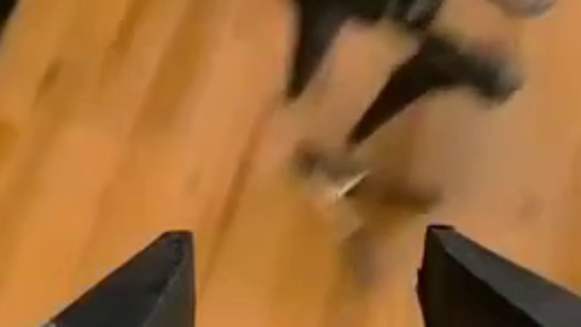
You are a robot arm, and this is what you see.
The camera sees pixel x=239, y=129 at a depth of 532 mm.
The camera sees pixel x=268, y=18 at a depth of 564 mm.
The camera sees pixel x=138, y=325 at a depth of 72 mm.
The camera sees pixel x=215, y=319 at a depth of 484 mm.
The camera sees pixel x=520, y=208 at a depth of 497 mm.
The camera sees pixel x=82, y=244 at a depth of 510 mm.
